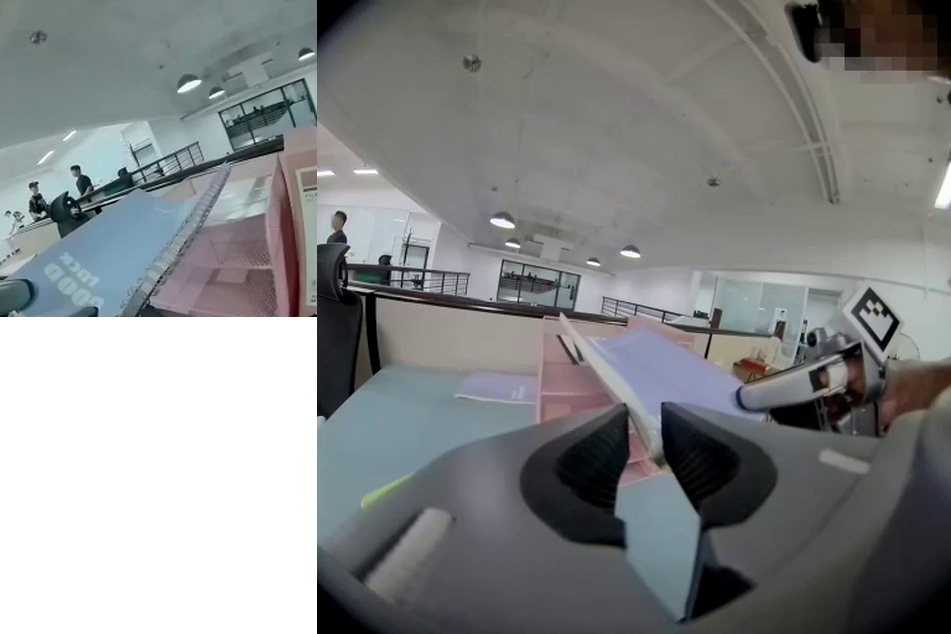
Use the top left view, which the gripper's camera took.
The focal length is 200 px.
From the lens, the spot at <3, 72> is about 2.283 m away.
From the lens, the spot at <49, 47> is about 2.821 m away.
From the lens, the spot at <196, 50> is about 4.829 m away.
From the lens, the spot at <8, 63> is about 2.355 m away.
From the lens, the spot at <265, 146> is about 0.688 m away.
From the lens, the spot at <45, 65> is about 2.847 m away.
